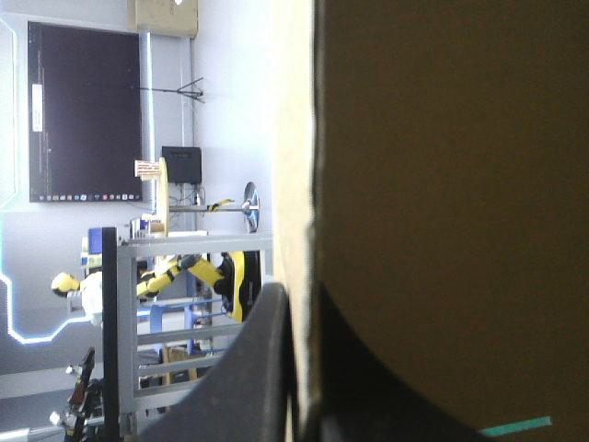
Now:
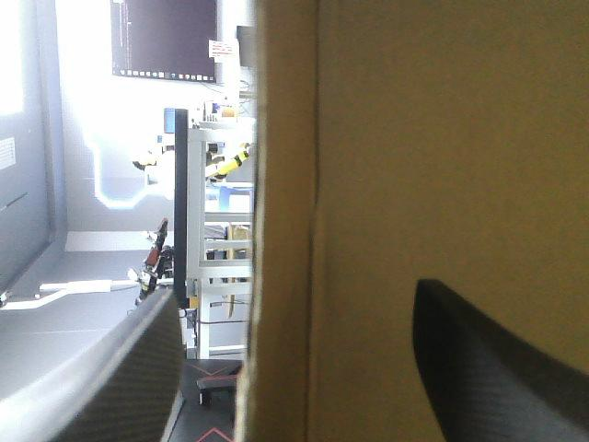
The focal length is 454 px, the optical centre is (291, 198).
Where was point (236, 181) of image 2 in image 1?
[168, 298]
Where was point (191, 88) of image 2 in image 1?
[117, 208]
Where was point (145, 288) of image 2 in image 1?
[71, 433]
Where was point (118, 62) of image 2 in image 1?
[36, 188]
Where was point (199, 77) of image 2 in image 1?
[124, 197]
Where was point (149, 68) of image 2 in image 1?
[71, 192]
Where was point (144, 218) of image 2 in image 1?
[65, 351]
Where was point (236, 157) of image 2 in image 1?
[167, 271]
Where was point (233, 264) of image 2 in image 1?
[171, 390]
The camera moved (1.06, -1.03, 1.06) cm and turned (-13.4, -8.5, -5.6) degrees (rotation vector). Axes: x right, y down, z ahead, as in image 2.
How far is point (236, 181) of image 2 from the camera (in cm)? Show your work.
In image 1: (168, 298)
Lens distortion: small
Without the rotation = (168, 298) rotated by (13.4, 8.5, 5.6) degrees = (236, 180)
Shift in y = 180 - 181 = -1 px, too small to triangulate
Depth by eye ~ 495.7 cm
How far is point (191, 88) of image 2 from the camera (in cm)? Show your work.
In image 1: (117, 208)
Lens distortion: small
Without the rotation = (117, 208) rotated by (13.4, 8.5, 5.6) degrees = (192, 89)
Shift in x = 192 - 191 = 1 px, too small to triangulate
Depth by eye ~ 530.7 cm
